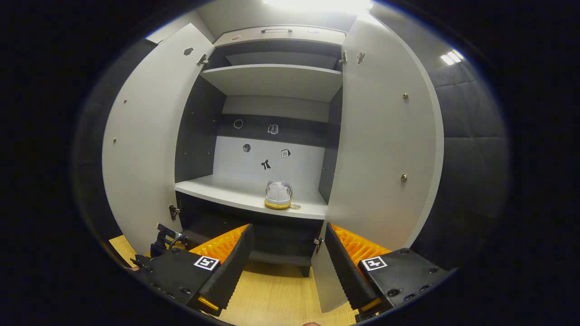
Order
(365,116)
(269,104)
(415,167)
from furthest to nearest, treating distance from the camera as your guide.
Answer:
(269,104)
(365,116)
(415,167)

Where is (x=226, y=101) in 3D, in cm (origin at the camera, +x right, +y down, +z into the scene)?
(-31.0, -35.3, 58.0)

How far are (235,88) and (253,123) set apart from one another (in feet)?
0.650

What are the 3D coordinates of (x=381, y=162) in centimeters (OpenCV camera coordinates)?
(11.0, -0.6, 15.3)

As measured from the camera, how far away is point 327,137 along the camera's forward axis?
56.8 centimetres

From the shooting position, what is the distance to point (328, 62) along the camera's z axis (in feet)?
1.413

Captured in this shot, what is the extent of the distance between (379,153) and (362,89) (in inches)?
5.75

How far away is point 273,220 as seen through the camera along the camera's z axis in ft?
1.950

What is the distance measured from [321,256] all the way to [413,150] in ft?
1.075

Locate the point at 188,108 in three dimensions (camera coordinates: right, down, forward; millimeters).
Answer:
(-334, -213, 347)

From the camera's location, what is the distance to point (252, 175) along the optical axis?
61.3 cm

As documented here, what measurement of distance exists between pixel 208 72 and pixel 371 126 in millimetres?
523

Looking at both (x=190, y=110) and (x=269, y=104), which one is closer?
(x=190, y=110)

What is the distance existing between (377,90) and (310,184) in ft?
1.678

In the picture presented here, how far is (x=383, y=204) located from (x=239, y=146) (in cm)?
59.0

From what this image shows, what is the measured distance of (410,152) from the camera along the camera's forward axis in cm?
9.9

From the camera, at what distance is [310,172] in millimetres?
611

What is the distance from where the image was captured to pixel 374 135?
0.172m

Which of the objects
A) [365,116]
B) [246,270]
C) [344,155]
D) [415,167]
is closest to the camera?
[415,167]

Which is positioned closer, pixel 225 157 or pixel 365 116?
pixel 365 116

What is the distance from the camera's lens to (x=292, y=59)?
1.461 feet

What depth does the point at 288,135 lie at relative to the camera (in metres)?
0.596

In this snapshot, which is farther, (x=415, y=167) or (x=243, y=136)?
(x=243, y=136)
